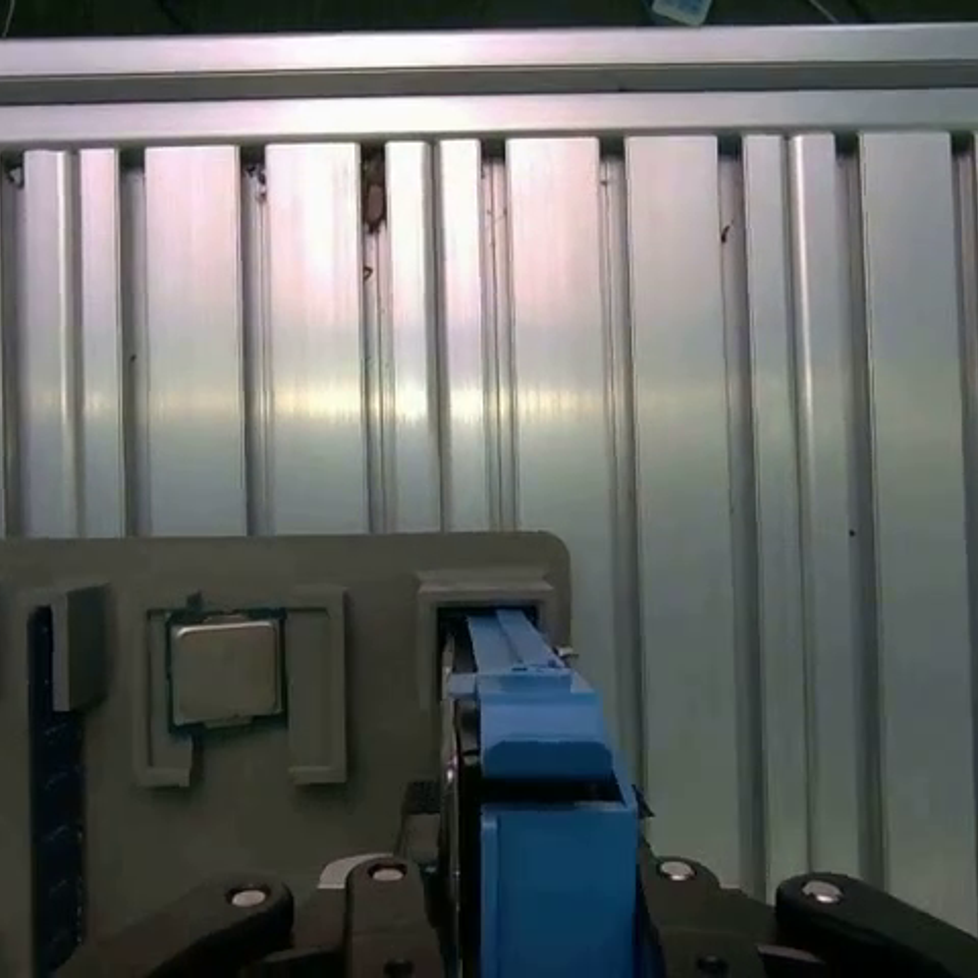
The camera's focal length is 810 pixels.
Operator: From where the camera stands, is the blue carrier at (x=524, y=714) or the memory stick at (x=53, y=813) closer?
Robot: The blue carrier
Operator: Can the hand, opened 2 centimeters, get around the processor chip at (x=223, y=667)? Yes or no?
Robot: No
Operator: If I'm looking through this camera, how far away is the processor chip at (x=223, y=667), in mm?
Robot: 247 millimeters
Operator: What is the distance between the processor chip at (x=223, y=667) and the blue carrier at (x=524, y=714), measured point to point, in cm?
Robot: 14.8 centimeters
